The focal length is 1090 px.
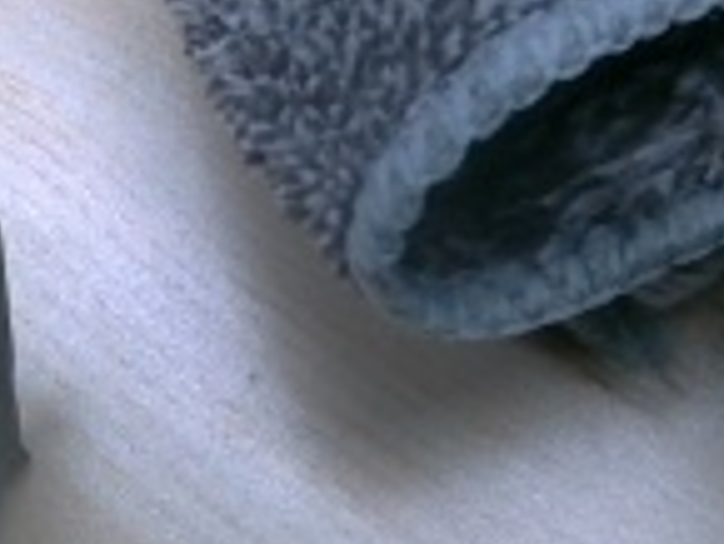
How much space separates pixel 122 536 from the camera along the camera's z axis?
10.1 centimetres

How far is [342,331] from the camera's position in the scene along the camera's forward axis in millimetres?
111

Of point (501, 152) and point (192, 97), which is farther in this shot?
point (192, 97)

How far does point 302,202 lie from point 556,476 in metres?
0.04

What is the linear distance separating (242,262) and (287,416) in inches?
0.69

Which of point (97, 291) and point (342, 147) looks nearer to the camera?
point (342, 147)

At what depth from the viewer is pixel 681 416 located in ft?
0.36

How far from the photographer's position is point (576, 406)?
0.357 feet

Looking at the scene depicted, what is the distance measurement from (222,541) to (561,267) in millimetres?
40

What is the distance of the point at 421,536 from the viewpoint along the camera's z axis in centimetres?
10.3

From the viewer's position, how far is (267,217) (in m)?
0.12

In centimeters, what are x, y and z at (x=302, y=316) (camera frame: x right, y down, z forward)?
(-0.6, 0.5, 11.2)

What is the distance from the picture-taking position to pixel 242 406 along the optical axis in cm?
10.7

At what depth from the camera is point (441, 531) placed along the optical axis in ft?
0.34

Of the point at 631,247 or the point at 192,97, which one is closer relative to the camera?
the point at 631,247

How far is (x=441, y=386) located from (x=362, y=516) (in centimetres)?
1.5

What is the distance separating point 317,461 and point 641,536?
0.102ft

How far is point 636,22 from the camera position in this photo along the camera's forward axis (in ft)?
0.26

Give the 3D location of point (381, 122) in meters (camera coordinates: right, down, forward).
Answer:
(0.001, -0.011, 0.082)

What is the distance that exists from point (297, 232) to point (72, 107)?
3.0 cm

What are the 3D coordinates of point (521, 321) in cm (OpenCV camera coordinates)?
(1.3, 0.4, 9.1)
